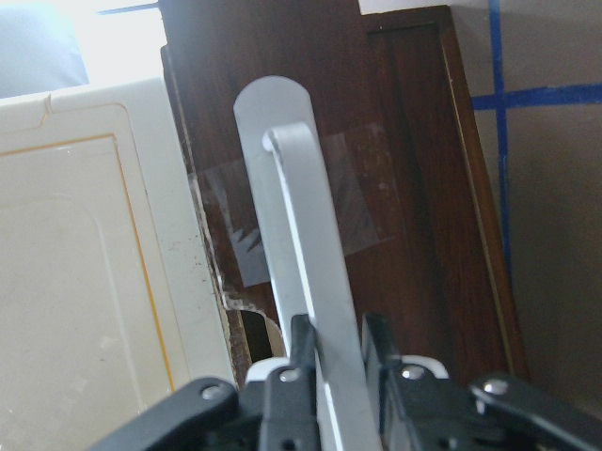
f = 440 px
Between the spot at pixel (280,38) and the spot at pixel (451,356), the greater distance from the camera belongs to the spot at pixel (451,356).
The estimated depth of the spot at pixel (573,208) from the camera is 24.7 cm.
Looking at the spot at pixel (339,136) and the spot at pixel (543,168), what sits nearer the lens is the spot at pixel (339,136).
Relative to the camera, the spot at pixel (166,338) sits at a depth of 28.8 cm.
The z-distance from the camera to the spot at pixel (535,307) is 30.0 cm.
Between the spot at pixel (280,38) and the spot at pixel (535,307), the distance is 24.9 cm.
